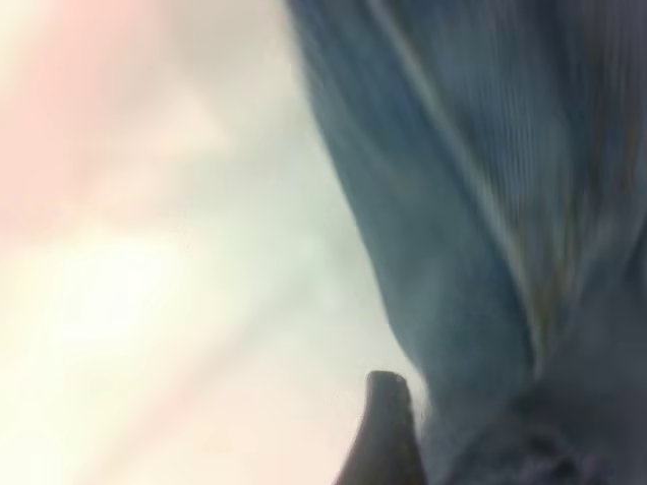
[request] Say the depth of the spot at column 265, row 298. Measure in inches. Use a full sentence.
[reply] The spot at column 265, row 298 is at a depth of 9.7in.
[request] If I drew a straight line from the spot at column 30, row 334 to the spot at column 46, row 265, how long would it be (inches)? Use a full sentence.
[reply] The 3D distance between the spot at column 30, row 334 and the spot at column 46, row 265 comes to 1.2in.
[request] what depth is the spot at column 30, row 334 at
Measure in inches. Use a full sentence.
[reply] From the viewpoint of this photo, the spot at column 30, row 334 is 10.0in away.
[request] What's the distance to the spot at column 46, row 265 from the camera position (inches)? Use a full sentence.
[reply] Along the camera's viewing axis, the spot at column 46, row 265 is 10.4in out.
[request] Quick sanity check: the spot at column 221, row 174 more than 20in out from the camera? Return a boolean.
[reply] false
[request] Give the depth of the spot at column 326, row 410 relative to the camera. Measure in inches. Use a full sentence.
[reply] The spot at column 326, row 410 sits 9.0in from the camera.
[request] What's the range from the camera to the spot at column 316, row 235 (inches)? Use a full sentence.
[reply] The distance between the lens and the spot at column 316, row 235 is 10.0in.
